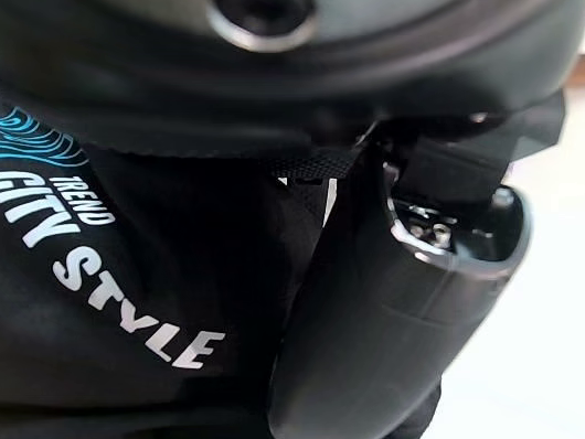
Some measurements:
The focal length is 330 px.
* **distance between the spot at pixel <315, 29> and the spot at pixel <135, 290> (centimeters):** 9.7
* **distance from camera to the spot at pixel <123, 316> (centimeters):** 10.6
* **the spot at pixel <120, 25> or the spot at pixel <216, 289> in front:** spot at pixel <120, 25>
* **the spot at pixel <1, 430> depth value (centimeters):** 10.3
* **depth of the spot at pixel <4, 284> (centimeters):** 10.7
